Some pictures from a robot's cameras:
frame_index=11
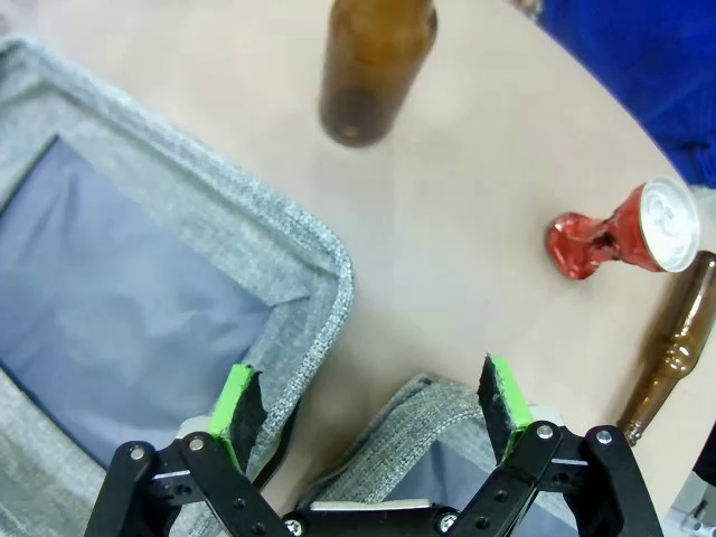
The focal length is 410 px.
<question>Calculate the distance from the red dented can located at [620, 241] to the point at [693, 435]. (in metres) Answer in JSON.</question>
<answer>{"estimate_m": 0.289}</answer>
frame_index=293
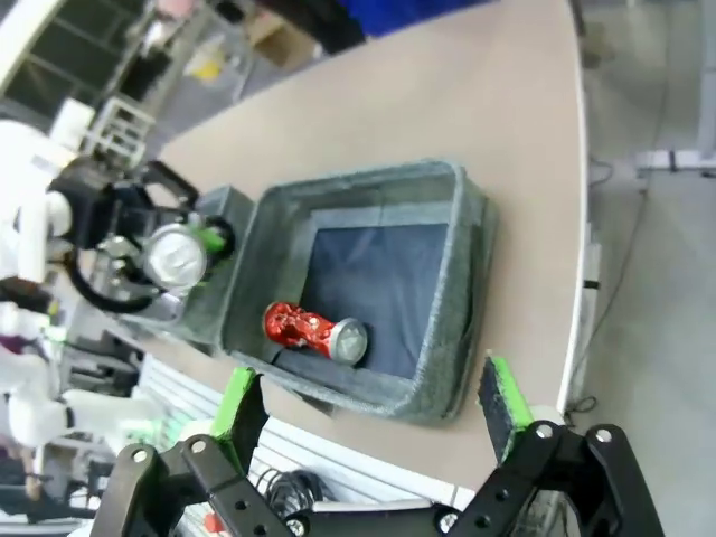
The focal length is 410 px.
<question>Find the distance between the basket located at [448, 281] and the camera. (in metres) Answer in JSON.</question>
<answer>{"estimate_m": 0.306}</answer>
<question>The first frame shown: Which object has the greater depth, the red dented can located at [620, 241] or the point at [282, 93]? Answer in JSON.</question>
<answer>{"estimate": "point at [282, 93]"}</answer>
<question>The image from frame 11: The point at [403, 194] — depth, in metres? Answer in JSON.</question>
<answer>{"estimate_m": 0.274}</answer>
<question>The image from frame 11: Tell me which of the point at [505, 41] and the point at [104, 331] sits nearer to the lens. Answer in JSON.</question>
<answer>{"estimate": "point at [104, 331]"}</answer>
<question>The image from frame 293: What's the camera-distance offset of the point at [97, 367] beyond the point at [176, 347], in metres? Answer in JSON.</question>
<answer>{"estimate_m": 1.317}</answer>
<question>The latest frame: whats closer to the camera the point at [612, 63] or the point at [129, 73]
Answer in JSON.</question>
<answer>{"estimate": "point at [612, 63]"}</answer>
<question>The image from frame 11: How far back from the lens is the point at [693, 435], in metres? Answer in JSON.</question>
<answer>{"estimate_m": 0.300}</answer>
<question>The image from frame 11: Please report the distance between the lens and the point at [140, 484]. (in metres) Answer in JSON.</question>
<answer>{"estimate_m": 0.079}</answer>
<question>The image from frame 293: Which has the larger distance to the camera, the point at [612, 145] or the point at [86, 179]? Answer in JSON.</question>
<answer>{"estimate": "point at [612, 145]"}</answer>
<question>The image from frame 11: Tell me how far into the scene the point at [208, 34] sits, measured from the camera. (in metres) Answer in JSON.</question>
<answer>{"estimate_m": 0.265}</answer>
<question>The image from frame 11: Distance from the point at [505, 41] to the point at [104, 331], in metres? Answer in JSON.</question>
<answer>{"estimate_m": 0.390}</answer>
